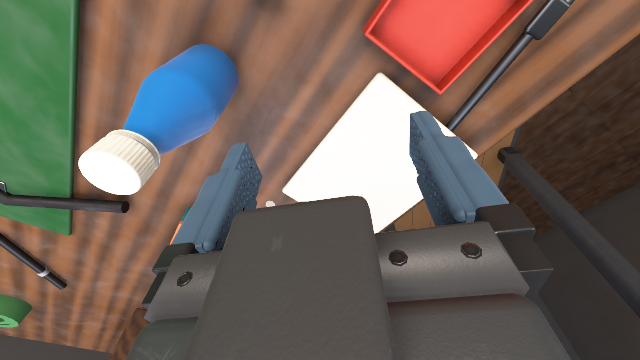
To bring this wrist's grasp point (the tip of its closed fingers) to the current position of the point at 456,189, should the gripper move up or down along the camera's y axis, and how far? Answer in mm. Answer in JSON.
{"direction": "down", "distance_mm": 23}

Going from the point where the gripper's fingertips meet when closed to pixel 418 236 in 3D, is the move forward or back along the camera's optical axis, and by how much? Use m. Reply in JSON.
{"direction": "back", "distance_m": 0.087}

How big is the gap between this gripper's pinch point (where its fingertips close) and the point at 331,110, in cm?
12.0

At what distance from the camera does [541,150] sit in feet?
3.831

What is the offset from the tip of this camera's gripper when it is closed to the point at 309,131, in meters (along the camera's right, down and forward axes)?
(-0.017, -0.033, 0.124)

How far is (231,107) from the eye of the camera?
264 mm

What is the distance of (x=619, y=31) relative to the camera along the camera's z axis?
0.709 feet

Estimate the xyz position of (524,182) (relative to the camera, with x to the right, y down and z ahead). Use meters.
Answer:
(0.696, 0.009, 0.876)

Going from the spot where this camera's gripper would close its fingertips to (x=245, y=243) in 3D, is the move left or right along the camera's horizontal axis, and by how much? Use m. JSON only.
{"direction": "left", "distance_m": 0.020}

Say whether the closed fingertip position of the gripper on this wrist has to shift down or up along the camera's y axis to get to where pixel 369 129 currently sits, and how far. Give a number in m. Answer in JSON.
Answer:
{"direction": "up", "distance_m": 0.032}

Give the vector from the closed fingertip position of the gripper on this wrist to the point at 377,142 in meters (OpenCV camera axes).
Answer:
(0.055, -0.020, 0.115)

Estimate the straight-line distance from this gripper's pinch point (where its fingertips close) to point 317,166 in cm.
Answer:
14.0

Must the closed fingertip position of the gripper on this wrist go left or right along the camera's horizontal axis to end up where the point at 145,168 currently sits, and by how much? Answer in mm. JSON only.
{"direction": "left", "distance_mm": 95}

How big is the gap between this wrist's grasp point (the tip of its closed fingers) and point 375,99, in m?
0.116

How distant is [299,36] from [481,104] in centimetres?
19.0

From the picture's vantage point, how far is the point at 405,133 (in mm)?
262

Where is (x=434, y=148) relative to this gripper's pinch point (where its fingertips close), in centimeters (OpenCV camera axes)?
(4.5, 0.6, -4.4)

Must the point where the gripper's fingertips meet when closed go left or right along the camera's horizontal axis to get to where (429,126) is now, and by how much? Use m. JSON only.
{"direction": "right", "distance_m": 0.048}

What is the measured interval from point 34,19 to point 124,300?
0.552 m

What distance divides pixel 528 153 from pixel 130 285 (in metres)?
1.525
